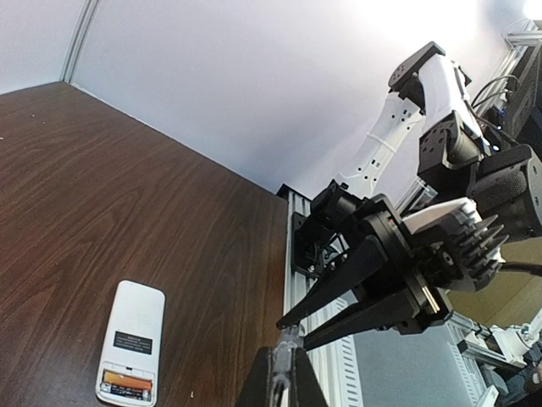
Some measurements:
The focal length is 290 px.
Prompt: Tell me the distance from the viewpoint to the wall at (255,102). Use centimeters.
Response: Approximately 64.5 centimeters.

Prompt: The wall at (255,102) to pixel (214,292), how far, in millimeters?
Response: Looks like 468 millimeters.

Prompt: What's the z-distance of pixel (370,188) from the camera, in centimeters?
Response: 47.7 centimeters or so.

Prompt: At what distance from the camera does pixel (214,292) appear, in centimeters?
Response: I'd say 35.3 centimeters.

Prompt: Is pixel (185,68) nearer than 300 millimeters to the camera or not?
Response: No

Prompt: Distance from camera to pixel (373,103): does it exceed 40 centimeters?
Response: Yes

